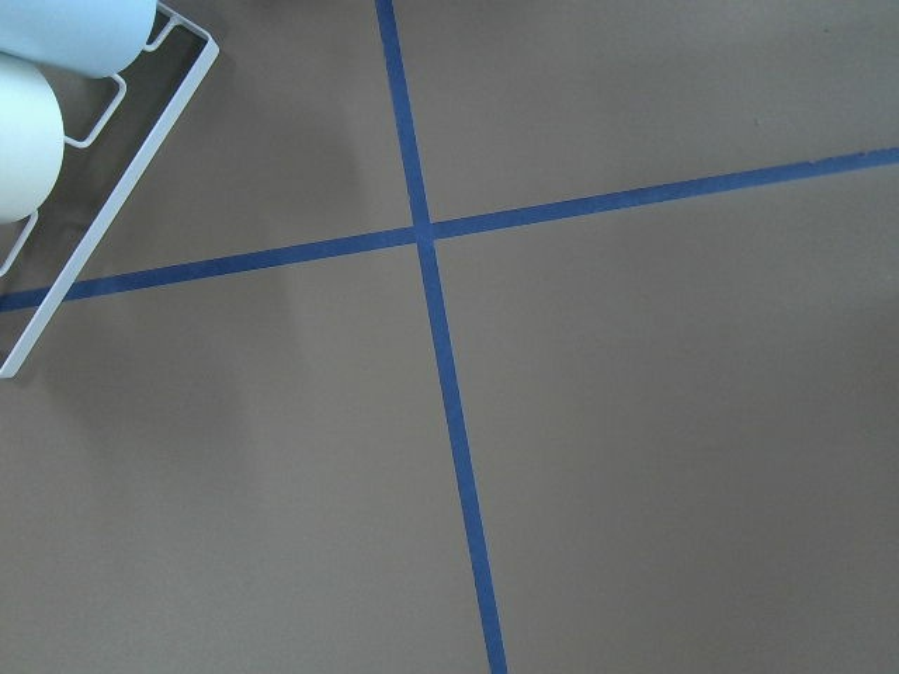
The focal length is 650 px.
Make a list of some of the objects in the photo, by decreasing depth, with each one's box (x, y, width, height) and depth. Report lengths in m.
1. light blue cup: [0, 0, 156, 77], 0.275 m
2. white cup: [0, 53, 65, 170], 0.273 m

